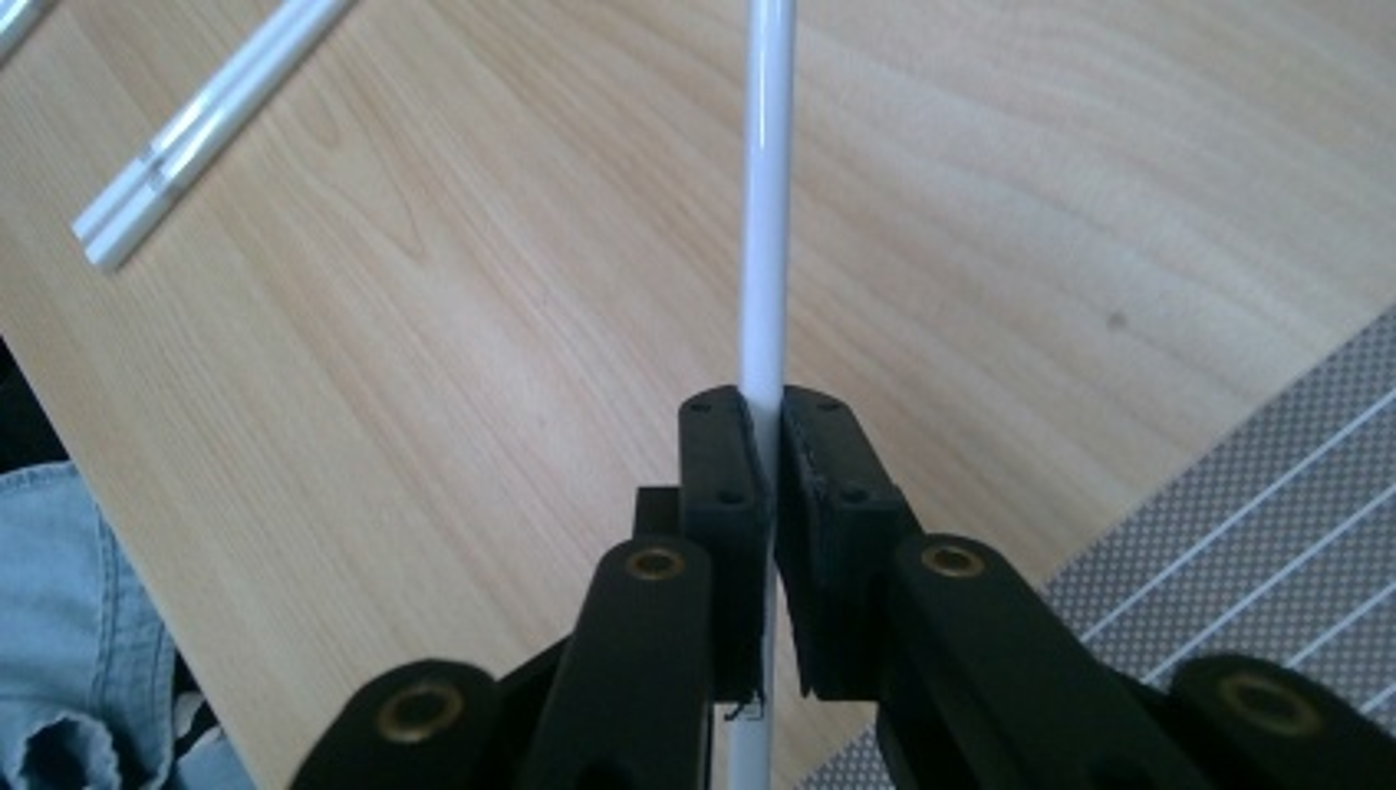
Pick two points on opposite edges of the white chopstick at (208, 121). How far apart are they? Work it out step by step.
Real size ≈ 1.7 cm
Edge pixels: (189, 103), (228, 139)
Size in pixels = √((228 − 189)² + (139 − 103)²) = 53 px
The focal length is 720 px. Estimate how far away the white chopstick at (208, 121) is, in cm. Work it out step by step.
Depth = focal length × real size ÷ size in pixels = 720 × 1.7 ÷ 53 = 23.1 cm
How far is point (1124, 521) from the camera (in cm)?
14.7
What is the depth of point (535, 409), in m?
0.182
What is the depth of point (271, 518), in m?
0.196
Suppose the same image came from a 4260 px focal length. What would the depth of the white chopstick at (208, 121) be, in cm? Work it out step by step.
Depth = focal length × real size ÷ size in pixels = 4260 × 1.7 ÷ 53 = 136.6 cm
